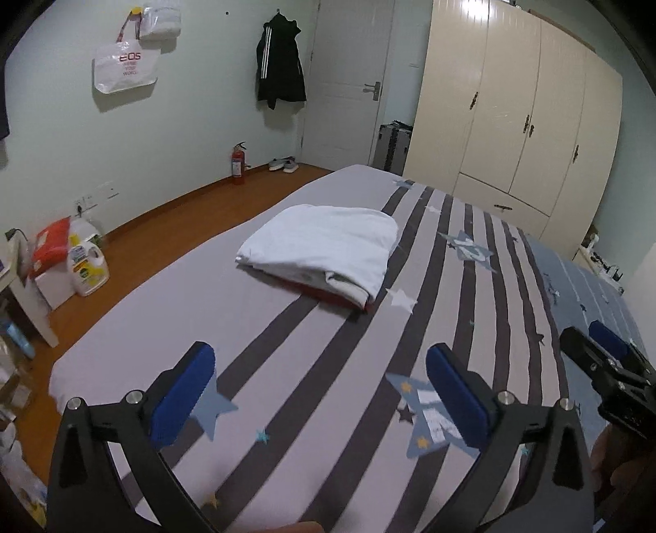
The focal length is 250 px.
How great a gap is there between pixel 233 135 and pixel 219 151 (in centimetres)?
20.2

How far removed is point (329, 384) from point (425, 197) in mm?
892

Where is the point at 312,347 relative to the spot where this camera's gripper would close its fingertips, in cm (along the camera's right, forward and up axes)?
(-1.6, 24.1, -8.7)

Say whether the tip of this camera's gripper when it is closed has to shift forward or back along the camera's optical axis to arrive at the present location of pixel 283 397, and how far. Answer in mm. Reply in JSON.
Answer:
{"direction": "forward", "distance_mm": 171}

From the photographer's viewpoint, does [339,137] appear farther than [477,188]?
Yes

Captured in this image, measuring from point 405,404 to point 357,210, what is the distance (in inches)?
16.50

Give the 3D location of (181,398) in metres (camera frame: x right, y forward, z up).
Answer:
(-0.054, 0.076, -0.050)

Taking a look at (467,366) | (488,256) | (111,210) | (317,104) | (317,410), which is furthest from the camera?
(317,104)

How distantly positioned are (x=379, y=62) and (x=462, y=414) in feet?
8.58

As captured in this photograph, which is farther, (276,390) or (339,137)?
(339,137)

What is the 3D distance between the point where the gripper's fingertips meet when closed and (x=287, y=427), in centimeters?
22.1

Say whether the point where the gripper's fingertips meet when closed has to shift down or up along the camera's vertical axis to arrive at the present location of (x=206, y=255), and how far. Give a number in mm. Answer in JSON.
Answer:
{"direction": "up", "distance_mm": 63}

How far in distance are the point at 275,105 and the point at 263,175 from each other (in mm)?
739

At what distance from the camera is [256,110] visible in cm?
191.7

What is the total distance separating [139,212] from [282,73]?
1.68 m

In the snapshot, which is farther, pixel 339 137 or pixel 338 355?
pixel 339 137

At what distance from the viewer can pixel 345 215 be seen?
56.0cm

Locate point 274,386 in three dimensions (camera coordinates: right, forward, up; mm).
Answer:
(-66, 312, -163)

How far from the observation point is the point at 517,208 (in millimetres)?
1327

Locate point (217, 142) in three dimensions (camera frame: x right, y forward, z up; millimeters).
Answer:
(-860, 1746, 1030)

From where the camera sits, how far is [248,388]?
11.99 inches

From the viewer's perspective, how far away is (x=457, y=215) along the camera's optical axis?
0.88m

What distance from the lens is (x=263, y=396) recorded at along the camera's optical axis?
29.8cm

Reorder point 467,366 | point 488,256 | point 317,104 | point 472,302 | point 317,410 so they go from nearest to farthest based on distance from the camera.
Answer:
point 317,410 → point 467,366 → point 472,302 → point 488,256 → point 317,104

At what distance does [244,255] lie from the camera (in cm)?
47.5

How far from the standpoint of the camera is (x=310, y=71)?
2055 millimetres

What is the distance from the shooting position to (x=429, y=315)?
45.5cm
